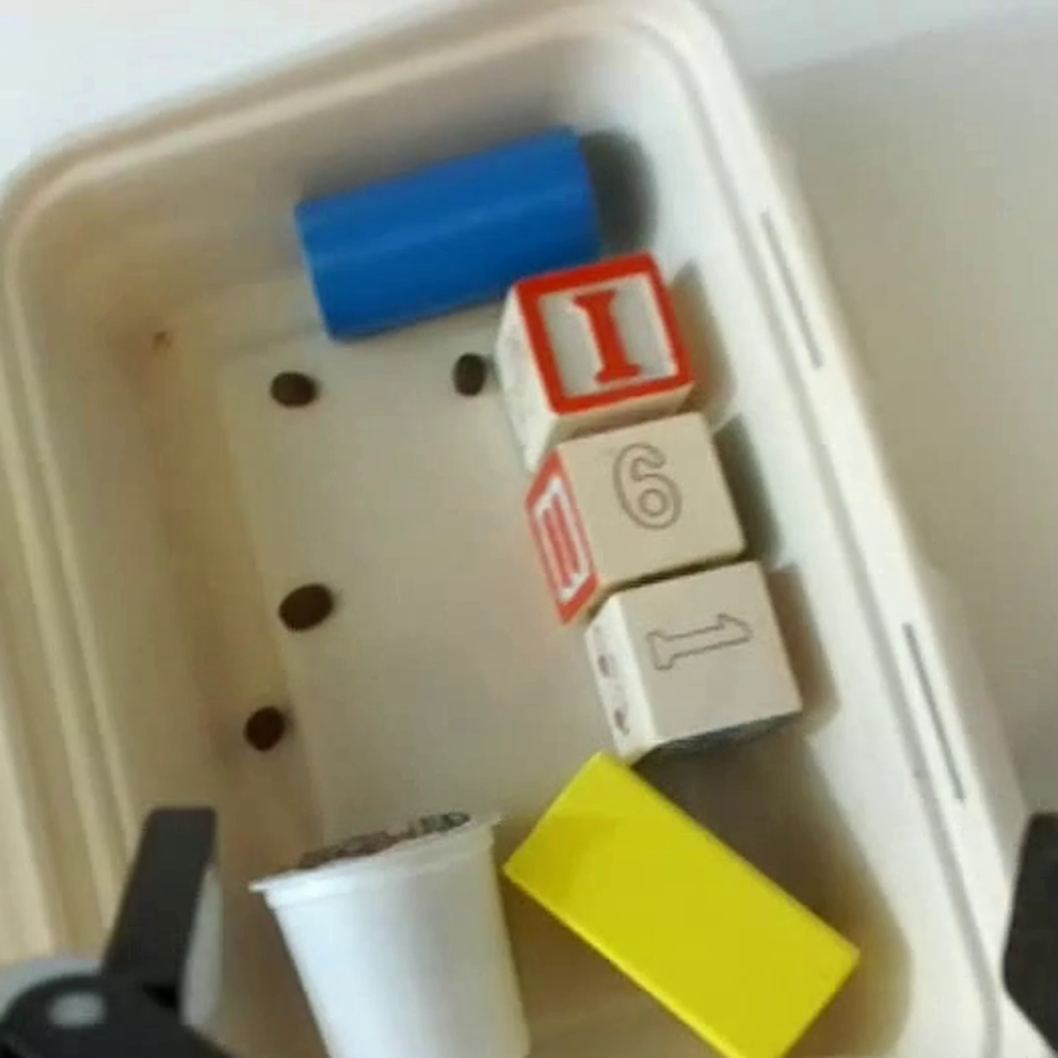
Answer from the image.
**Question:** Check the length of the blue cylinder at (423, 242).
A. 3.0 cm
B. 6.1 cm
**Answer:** B

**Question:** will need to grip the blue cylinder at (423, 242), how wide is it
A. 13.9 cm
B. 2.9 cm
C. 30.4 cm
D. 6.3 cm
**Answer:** B

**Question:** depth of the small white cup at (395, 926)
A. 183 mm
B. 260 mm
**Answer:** B

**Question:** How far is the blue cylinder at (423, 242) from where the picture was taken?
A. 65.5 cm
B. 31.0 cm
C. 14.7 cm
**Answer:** B

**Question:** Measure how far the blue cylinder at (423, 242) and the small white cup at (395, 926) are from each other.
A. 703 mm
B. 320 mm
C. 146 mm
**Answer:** C

